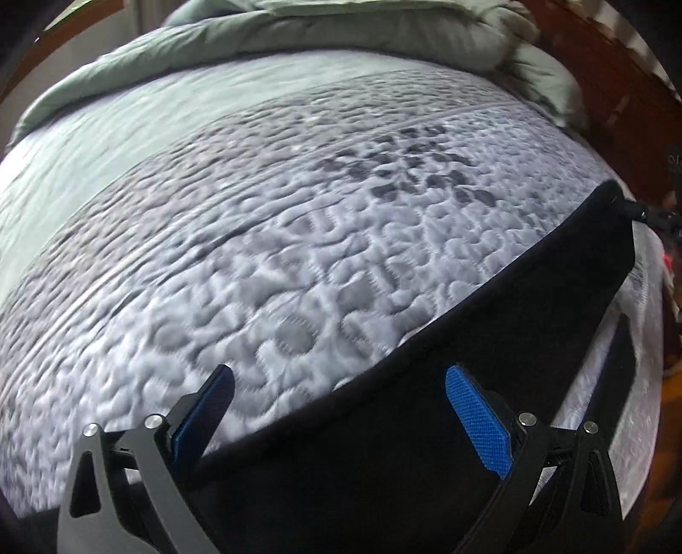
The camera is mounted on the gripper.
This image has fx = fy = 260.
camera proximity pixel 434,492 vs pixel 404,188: pixel 434,492
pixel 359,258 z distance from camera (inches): 7.5
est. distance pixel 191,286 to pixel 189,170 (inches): 5.8
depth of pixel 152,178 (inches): 8.7
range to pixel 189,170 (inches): 8.9
